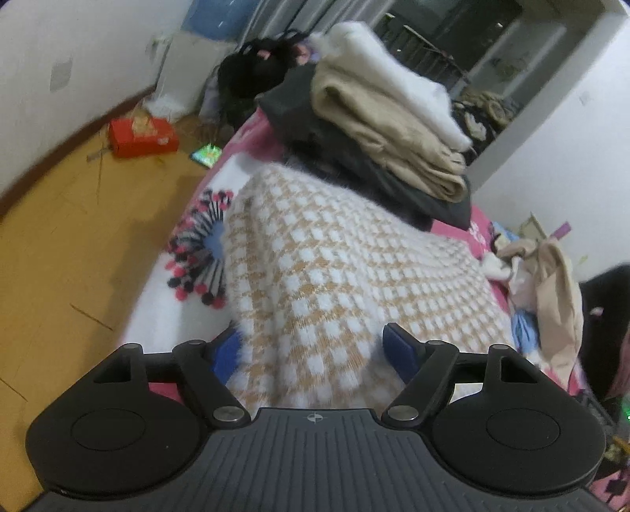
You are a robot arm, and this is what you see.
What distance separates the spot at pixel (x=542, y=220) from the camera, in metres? Approximately 1.527 metres.
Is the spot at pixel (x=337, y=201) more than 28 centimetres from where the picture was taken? no
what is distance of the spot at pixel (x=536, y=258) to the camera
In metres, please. Roughly 0.500 metres from the viewpoint.
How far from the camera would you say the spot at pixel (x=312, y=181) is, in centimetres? The camera is 20.6 centimetres from the spot at pixel (x=312, y=181).
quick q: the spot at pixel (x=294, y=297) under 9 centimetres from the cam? no
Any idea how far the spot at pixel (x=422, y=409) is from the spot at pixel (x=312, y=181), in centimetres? About 17.4 centimetres.
